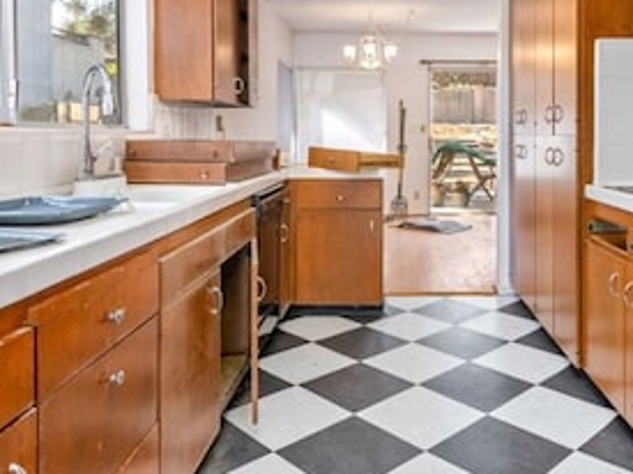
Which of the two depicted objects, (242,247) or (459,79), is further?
(459,79)

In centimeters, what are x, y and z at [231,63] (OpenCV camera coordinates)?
(-45, -98, 312)

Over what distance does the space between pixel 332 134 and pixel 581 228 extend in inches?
186

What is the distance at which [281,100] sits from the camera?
20.3 feet

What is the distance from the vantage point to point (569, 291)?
2524 millimetres

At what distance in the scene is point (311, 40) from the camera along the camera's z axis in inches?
259

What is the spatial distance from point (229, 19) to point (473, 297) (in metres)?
2.24

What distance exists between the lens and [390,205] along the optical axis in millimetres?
6937

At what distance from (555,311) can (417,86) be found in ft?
15.0

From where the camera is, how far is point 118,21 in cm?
276

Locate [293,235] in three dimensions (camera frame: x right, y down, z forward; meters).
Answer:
(-0.11, -0.04, 3.48)

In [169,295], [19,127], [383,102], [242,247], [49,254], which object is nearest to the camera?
[49,254]

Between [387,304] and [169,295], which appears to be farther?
[387,304]

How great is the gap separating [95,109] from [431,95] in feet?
16.4

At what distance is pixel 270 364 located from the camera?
2.81 meters

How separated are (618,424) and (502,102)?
2151 mm

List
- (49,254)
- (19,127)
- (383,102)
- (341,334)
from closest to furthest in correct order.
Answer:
1. (49,254)
2. (19,127)
3. (341,334)
4. (383,102)

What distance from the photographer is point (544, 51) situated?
268 centimetres

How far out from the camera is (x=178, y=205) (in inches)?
65.5

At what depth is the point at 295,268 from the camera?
3500 mm

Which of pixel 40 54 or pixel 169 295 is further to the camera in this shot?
pixel 40 54

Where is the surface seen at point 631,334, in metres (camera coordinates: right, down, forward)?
(1.10, 0.33, 1.92)

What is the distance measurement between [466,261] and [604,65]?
2.61 metres
